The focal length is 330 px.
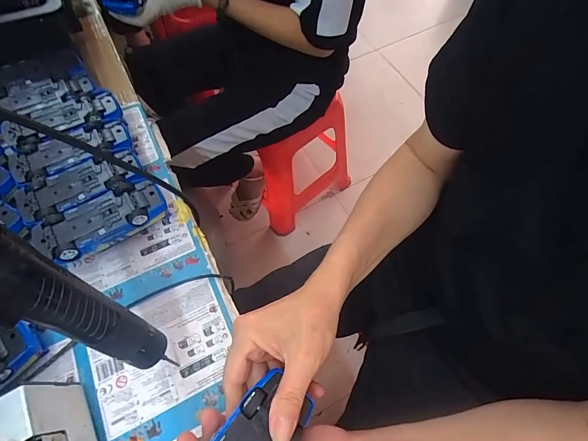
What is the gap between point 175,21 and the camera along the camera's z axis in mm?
957

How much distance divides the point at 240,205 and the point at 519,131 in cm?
92.2

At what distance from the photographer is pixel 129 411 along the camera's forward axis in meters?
0.321

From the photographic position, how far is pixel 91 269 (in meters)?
0.383

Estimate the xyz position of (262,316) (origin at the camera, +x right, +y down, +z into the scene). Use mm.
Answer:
(-26, 82, 285)

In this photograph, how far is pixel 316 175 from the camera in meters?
1.595

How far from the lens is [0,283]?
19.5cm

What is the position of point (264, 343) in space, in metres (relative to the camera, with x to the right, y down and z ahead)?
(-0.024, 0.102, 0.276)

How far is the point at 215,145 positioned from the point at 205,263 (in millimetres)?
433

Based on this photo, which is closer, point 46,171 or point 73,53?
point 46,171

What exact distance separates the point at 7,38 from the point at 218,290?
0.455 meters

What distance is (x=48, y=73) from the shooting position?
485mm

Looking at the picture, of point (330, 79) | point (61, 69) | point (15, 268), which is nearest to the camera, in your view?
point (15, 268)

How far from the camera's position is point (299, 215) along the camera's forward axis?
1267 mm

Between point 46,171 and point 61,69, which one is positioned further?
point 61,69

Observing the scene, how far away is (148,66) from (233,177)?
23.34 inches

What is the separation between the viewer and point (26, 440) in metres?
0.244

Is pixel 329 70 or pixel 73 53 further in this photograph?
pixel 329 70

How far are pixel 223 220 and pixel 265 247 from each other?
0.571 feet

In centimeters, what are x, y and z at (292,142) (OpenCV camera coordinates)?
(-0.2, -20.6, 88.0)

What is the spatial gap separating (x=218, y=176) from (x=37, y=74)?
445mm

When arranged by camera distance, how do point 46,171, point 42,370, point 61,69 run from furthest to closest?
point 61,69 → point 46,171 → point 42,370

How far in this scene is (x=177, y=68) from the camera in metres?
1.156
